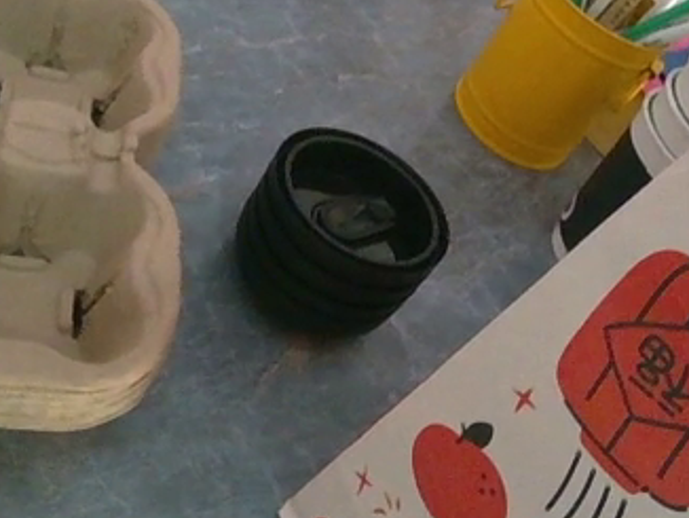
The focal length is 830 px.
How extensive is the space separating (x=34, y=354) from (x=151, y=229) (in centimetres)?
6.8

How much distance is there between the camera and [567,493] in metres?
0.226

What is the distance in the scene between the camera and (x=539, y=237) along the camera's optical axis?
524mm

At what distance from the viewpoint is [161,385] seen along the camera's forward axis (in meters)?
0.357

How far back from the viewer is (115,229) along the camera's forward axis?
0.325 metres

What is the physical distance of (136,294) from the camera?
0.299m

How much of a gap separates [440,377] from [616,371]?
63mm

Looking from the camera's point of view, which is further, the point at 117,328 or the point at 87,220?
the point at 87,220

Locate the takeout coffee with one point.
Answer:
(594, 214)

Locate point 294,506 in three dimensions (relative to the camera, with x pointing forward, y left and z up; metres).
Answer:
(0.337, 0.019, -0.096)

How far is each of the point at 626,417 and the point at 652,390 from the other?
11mm

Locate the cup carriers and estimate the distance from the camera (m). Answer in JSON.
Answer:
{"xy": [28, 214], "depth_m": 0.320}

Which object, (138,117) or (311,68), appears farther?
(311,68)

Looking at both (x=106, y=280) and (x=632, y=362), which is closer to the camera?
(x=632, y=362)

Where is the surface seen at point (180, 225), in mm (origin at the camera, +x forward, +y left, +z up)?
(408, 80, 17)

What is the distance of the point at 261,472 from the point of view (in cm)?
35.5

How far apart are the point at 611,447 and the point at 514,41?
1.184ft

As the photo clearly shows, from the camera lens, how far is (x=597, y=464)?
217 mm

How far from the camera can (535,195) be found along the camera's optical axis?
1.795ft
